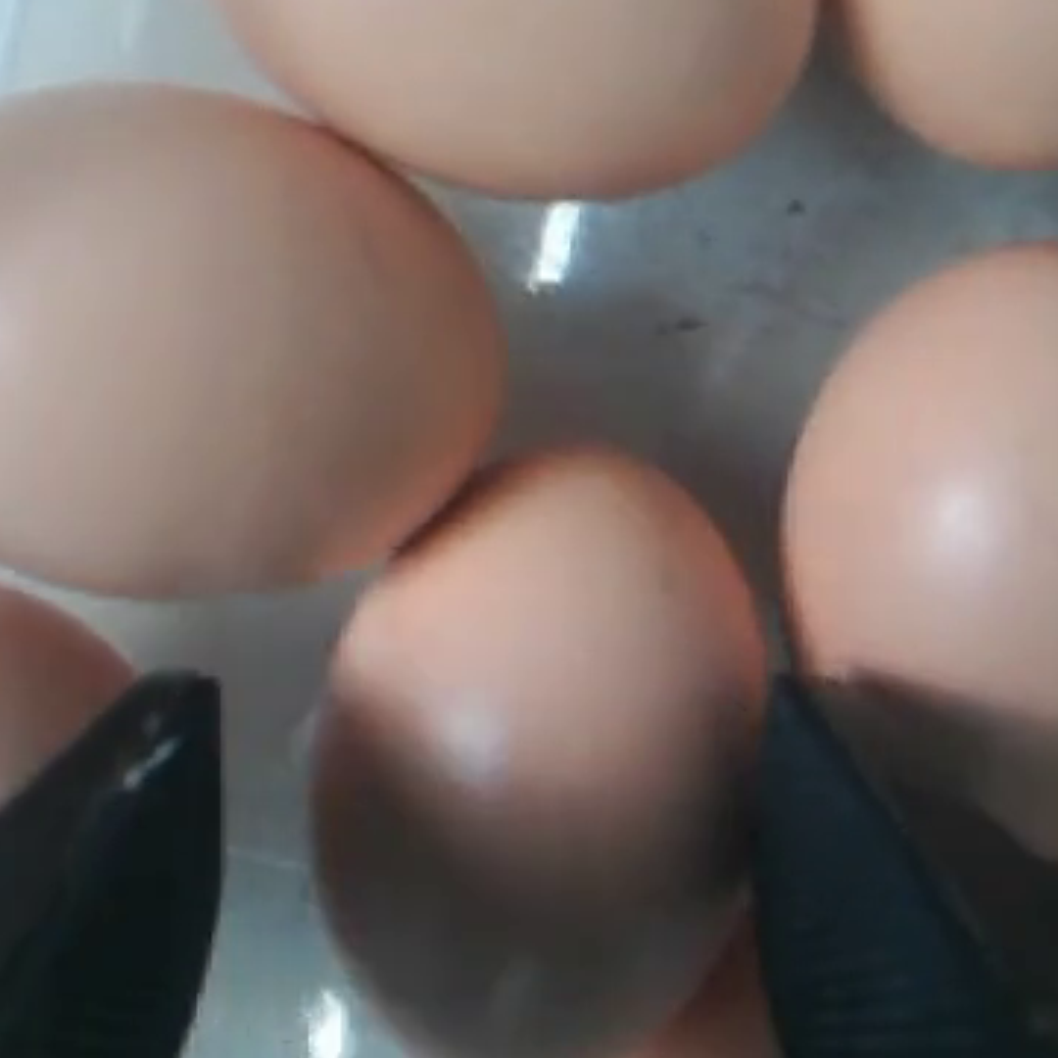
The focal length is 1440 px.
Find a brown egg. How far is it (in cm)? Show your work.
Position in the image: (145, 336)
Edge pixels: (155, 86), (155, 595)
Apparent size = 595 − 86 = 509 px
Real size ≈ 4.0 cm
Distance from the camera = focal length × real size / apparent size = 1440 × 4.0 / 509 = 11.3 cm
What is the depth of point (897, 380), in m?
0.12
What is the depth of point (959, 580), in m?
0.11
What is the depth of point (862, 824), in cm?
9.4
